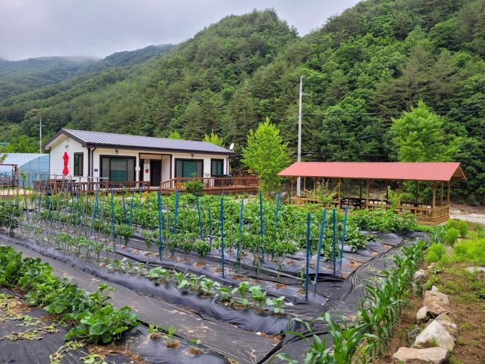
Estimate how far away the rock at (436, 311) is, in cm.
377.9
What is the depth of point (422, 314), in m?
3.78
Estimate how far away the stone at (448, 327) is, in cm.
336.7
